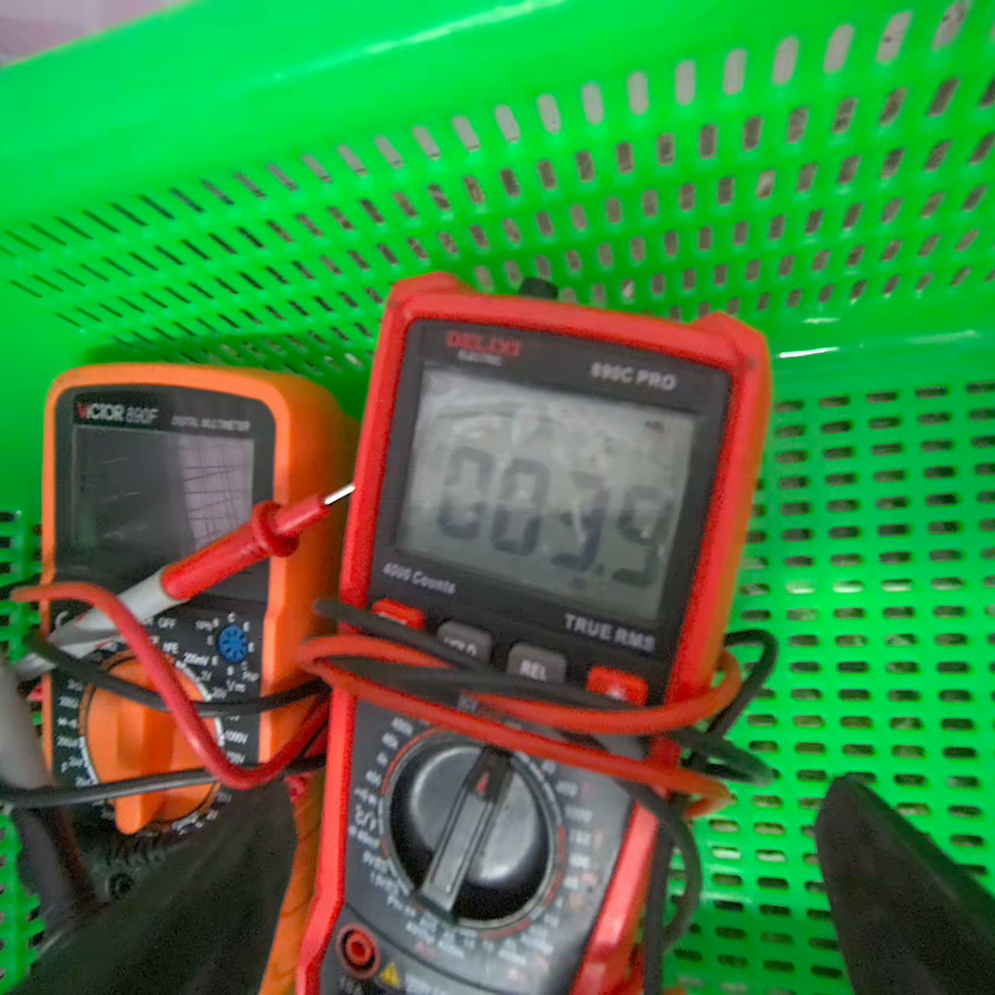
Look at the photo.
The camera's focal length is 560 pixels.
From which side of the photo should a sideways-moving cover start so that the red-cased multimeter near column 544, row 482 stays visible longer than the orange-cased multimeter near column 150, row 482, right or left?
1) right 2) left
2
Which direction, right or left, would the red-cased multimeter near column 544, row 482 need to go to end up on the other side of the orange-cased multimeter near column 150, row 482 as seen by the camera?
1) left 2) right
1
